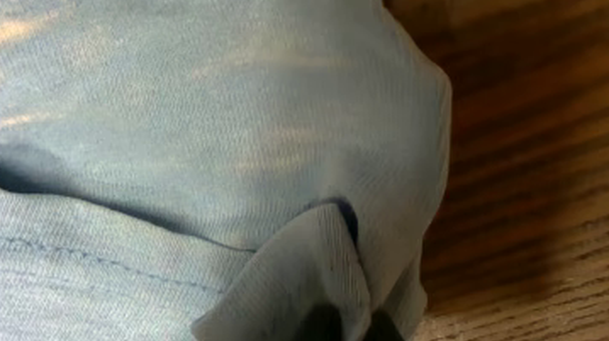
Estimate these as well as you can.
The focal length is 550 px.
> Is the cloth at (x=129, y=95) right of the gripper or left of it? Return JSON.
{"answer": "left"}
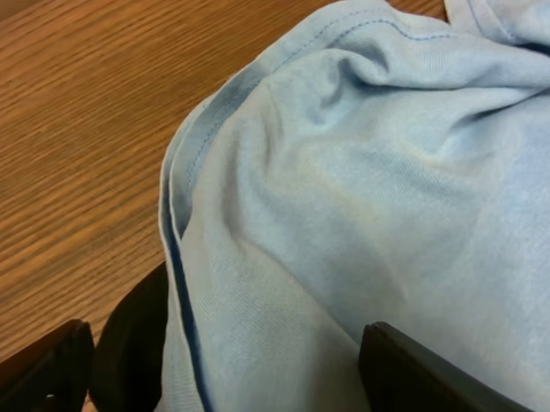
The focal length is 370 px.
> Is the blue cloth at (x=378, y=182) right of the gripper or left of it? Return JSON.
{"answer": "right"}
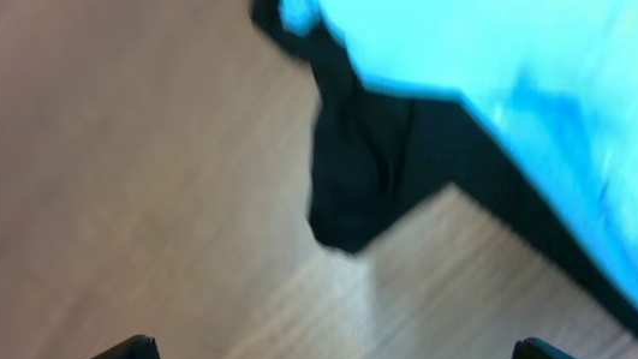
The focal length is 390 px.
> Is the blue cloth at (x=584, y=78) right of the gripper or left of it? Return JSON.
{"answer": "right"}
